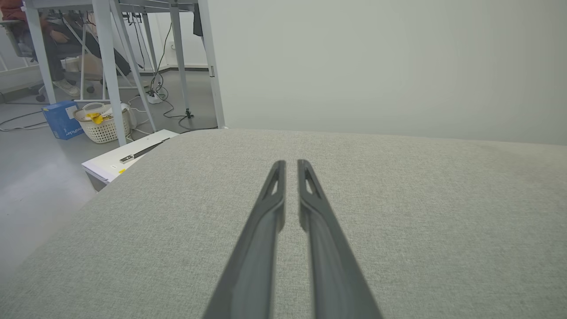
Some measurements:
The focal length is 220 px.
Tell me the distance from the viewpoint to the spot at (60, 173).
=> Maybe 1035 mm.
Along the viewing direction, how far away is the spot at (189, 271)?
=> The spot at (189, 271) sits about 205 mm away.
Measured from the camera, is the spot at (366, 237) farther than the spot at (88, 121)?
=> no
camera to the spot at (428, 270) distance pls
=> The camera is 197 mm from the spot at (428, 270).
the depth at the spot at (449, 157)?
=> I'd estimate 357 mm.
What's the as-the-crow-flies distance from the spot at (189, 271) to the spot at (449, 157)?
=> Estimated: 416 mm.
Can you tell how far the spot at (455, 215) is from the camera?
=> The depth is 250 mm.
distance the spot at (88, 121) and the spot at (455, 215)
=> Roughly 1570 mm.
